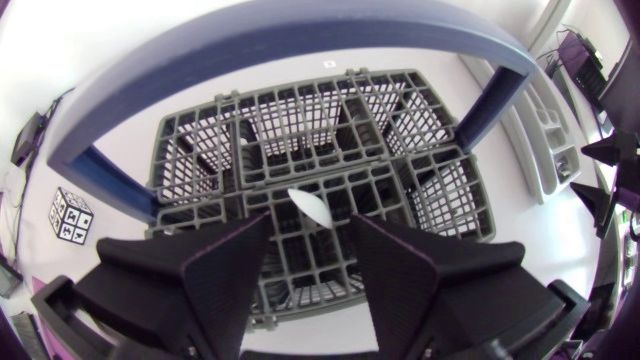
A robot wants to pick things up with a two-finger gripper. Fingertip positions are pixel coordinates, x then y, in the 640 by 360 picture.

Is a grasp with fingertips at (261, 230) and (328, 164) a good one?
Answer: Yes

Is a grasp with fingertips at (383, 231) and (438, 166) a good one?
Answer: No

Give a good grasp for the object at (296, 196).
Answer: [[290, 233], [332, 190]]

